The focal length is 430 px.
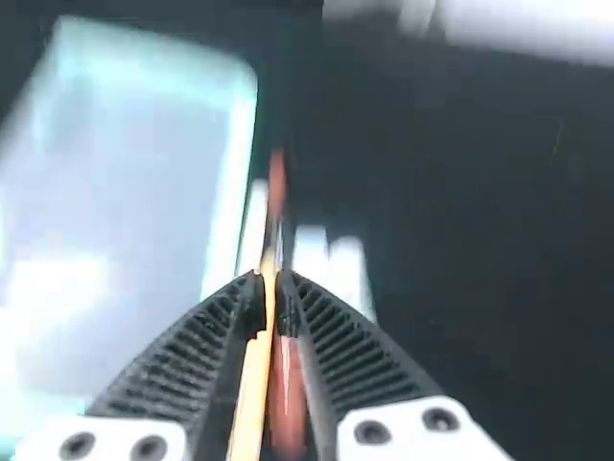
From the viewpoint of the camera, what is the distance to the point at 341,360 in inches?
3.80

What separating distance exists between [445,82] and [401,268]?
0.620ft

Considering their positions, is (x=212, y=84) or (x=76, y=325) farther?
(x=212, y=84)

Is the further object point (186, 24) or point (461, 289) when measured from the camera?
point (186, 24)

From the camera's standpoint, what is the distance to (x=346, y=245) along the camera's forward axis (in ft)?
0.813

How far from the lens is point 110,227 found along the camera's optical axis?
0.794 ft

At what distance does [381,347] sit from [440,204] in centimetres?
19.3

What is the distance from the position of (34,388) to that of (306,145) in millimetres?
202

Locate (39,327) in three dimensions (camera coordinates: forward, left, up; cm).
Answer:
(20.5, 12.2, -4.9)

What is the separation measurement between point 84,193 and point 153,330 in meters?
0.100

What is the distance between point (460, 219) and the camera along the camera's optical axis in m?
0.267

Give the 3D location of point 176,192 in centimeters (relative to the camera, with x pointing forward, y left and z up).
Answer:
(25.9, 7.5, 1.8)

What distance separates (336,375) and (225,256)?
0.497ft

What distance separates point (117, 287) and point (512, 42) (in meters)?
0.391

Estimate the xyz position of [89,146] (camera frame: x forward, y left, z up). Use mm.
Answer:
(277, 134, 49)

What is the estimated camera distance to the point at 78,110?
0.296 meters

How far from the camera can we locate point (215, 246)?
24.0 cm

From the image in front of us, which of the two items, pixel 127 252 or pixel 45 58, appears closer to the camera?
pixel 127 252

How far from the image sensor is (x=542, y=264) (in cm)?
25.2

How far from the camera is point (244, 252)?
0.239 m

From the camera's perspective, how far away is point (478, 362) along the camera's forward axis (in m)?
0.213
